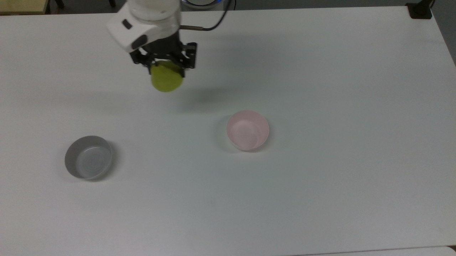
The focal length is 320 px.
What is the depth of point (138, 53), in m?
0.694
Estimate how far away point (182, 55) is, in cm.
69.4
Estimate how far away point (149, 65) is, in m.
0.708
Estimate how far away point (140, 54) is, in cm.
69.5
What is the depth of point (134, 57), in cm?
67.4
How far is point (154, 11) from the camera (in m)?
0.508
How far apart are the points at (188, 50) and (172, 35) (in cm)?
7.5
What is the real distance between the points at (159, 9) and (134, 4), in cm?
3.9
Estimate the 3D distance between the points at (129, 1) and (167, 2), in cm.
6.2
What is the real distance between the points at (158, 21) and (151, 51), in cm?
9.7
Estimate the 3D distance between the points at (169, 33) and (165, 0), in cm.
7.6
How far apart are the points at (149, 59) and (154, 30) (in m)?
0.143
